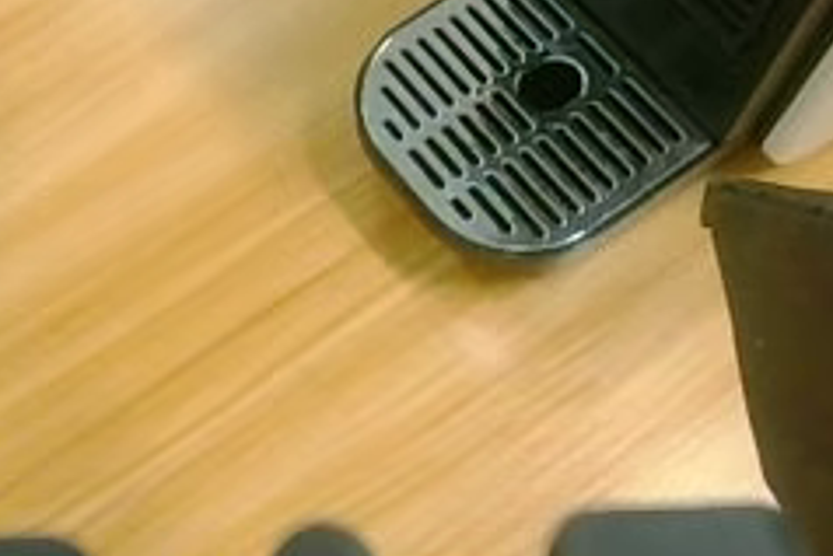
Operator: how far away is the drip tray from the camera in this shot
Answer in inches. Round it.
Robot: 11 in
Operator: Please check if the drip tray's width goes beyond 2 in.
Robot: yes
